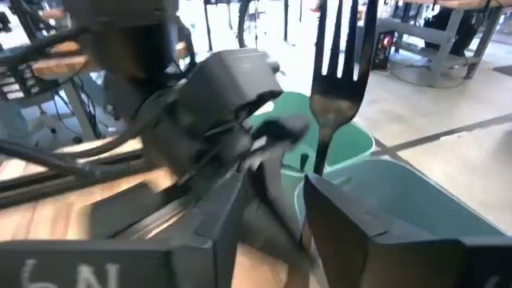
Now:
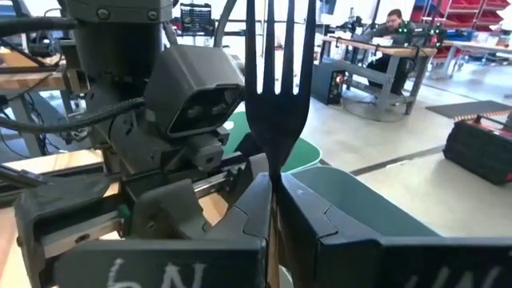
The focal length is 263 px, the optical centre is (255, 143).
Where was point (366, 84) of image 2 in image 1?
[422, 46]
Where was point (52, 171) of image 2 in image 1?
[98, 159]
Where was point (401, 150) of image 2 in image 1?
[459, 120]
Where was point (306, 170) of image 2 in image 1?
[359, 164]
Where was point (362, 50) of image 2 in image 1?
[415, 5]
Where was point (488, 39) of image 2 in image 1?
out of view
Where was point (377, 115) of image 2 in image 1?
[430, 80]
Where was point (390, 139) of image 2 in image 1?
[445, 108]
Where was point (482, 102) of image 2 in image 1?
out of view
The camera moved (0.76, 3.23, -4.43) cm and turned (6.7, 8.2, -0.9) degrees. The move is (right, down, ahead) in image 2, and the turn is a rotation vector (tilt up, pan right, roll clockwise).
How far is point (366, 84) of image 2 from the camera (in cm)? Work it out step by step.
In image 1: (422, 46)
Lens distortion: small
With the camera's turn undone = (422, 46) rotated by (-6.7, -8.2, 0.9) degrees = (370, 87)
Parallax in x = 370 - 366 = 4 px, too small to triangulate
Estimated depth ~ 344.9 cm
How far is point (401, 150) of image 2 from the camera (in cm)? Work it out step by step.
In image 1: (459, 120)
Lens distortion: small
With the camera's turn undone = (459, 120) rotated by (-6.7, -8.2, 0.9) degrees = (404, 154)
Parallax in y = 154 - 150 = 4 px, too small to triangulate
Estimated depth ~ 249.1 cm
